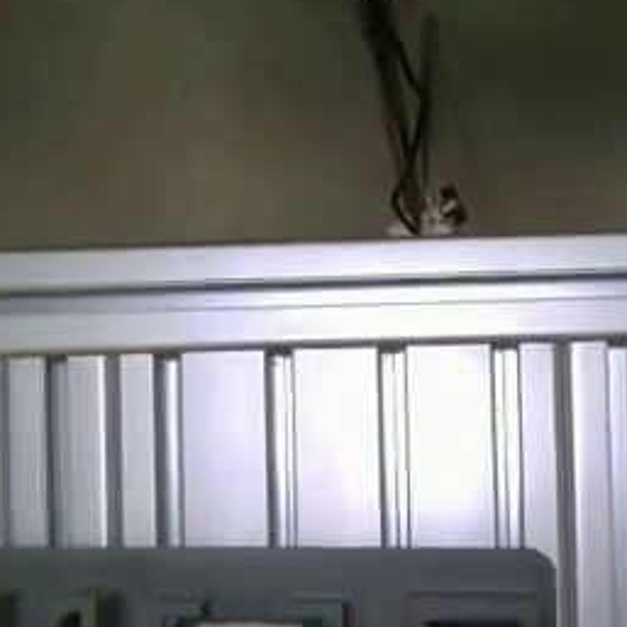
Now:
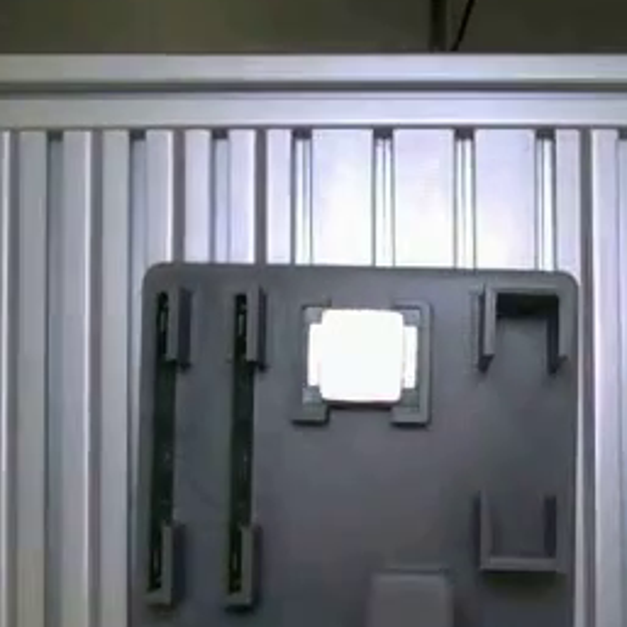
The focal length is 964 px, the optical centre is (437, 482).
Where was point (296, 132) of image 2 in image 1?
[160, 356]
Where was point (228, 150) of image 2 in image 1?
[68, 382]
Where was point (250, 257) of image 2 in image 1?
[101, 533]
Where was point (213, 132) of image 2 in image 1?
[48, 360]
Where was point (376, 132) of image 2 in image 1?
[271, 352]
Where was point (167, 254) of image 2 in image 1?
out of view
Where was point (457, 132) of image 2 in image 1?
[381, 349]
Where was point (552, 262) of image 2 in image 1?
[518, 526]
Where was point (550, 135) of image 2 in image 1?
[512, 347]
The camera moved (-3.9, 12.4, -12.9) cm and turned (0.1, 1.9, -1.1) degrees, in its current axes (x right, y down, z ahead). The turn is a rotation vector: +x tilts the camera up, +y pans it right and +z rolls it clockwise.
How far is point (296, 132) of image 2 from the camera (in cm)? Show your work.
Same point in image 1: (160, 356)
Lens distortion: small
With the camera's turn undone = (160, 356) rotated by (-0.1, -1.9, 1.1) degrees = (128, 351)
Shift in y = 351 - 132 = 219 px
Pixels from centre = 351 - 482 = -131 px
Depth = (focal length × move down - pixels from centre × move ahead) / shift = (964 × 12.4 - (-131) × (-12.9)) / 219 = (11953.6 - 1689.9) / 219 = 10263.7 / 219 = 46.9 cm
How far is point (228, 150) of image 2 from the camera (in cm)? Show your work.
Same point in image 1: (68, 382)
Lens distortion: small
With the camera's turn undone = (68, 382) rotated by (-0.1, -1.9, 1.1) degrees = (33, 375)
Shift in y = 375 - 150 = 225 px
Pixels from centre = 375 - 482 = -107 px
Depth = (focal length × move down - pixels from centre × move ahead) / shift = (964 × 12.4 - (-107) × (-12.9)) / 225 = (11953.6 - 1380.3) / 225 = 10573.3 / 225 = 47.0 cm
